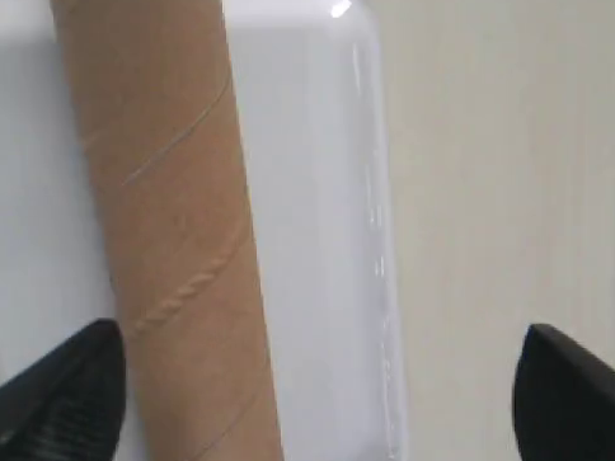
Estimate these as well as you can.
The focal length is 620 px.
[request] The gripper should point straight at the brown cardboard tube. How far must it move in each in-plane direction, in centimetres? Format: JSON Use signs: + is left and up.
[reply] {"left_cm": 4.7, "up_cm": 0.6}
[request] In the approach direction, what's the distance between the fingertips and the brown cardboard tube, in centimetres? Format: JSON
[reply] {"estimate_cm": 7.4}
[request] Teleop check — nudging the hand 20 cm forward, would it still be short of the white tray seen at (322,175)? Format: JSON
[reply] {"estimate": false}
